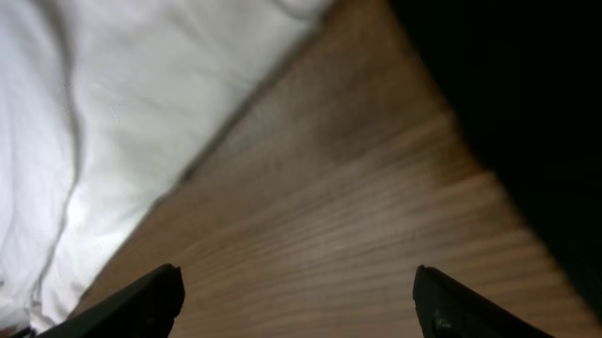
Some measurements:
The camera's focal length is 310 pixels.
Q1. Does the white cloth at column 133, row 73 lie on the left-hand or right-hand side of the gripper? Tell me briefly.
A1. Left, judging by the image.

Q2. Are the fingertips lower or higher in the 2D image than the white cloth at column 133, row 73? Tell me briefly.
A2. The fingertips are lower in the 2D image.

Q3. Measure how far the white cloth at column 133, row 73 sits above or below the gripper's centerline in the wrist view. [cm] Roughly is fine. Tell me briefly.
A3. 5 centimeters up relative to the gripper axis.

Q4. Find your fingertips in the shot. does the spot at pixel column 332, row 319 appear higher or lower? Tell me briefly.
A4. In the shot, the spot at pixel column 332, row 319 appears lower than the fingertips.

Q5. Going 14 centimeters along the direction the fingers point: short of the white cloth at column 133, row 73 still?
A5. no

